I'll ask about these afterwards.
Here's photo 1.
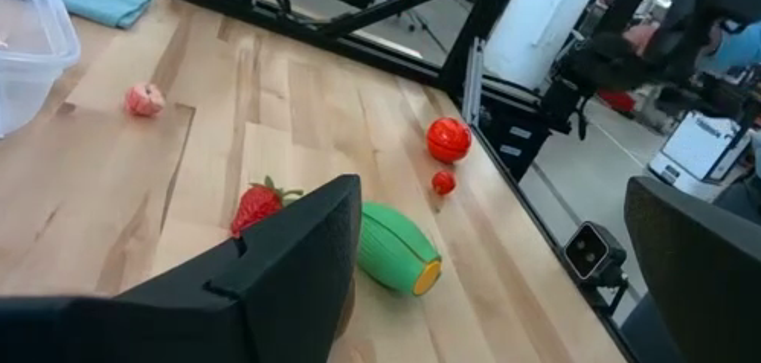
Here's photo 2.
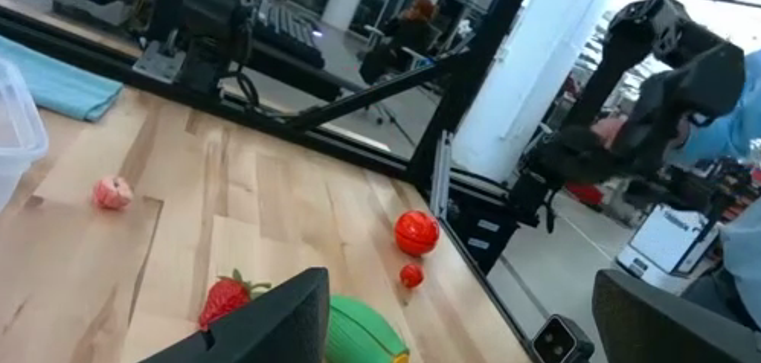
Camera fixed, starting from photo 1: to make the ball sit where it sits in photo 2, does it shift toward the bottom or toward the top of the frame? toward the bottom
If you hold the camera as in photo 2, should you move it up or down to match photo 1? down
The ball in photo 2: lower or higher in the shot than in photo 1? lower
